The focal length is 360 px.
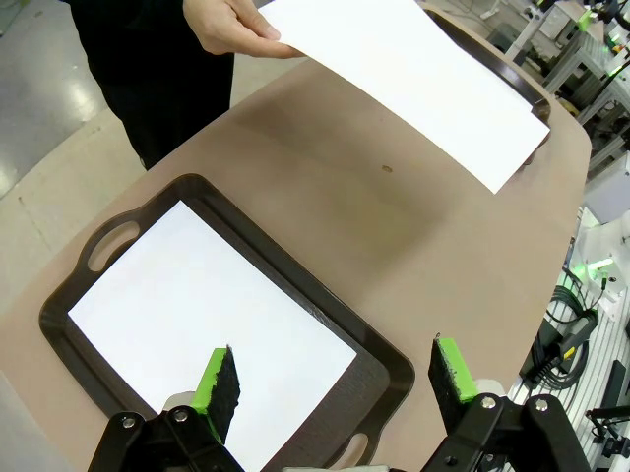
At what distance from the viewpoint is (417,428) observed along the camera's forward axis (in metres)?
0.409

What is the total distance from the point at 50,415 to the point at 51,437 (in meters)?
0.027

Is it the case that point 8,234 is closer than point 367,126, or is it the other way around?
point 367,126

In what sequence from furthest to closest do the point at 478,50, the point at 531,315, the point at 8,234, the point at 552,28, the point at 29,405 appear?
the point at 552,28, the point at 8,234, the point at 478,50, the point at 531,315, the point at 29,405

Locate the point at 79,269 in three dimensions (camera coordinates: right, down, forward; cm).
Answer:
(-27.7, 3.2, 37.2)

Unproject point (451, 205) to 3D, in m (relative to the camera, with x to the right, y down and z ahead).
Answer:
(0.232, -0.062, 0.542)

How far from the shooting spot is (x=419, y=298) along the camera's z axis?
48.9cm

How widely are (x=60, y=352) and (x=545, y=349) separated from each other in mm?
835

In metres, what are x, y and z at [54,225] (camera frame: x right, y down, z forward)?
(-1.009, -0.071, 1.177)

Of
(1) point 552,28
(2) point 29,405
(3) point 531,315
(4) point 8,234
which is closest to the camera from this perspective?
(2) point 29,405

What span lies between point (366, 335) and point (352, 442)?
0.134 metres

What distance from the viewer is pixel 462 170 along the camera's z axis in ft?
1.853

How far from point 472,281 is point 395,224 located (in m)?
0.151

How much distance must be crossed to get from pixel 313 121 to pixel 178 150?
8.40 inches

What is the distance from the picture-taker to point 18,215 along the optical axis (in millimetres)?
1137

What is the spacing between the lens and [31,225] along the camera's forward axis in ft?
3.748

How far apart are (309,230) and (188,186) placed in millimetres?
175

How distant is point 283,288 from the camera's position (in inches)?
16.96

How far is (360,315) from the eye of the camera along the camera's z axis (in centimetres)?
45.5

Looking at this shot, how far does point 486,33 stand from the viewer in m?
1.973

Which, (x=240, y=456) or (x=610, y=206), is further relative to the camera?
(x=610, y=206)

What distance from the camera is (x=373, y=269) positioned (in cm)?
48.9

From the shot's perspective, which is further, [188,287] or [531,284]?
[531,284]
